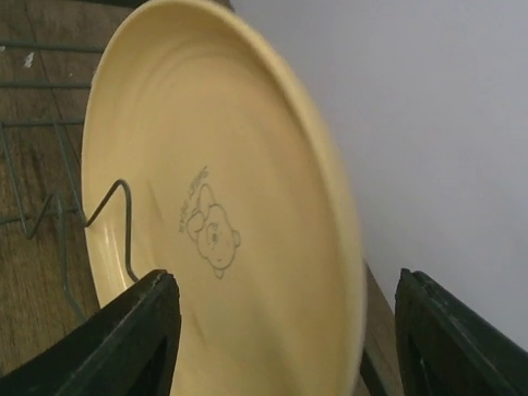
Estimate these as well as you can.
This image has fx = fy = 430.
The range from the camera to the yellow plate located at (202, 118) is two hundred millimetres.
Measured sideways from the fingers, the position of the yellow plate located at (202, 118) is forty millimetres to the left.
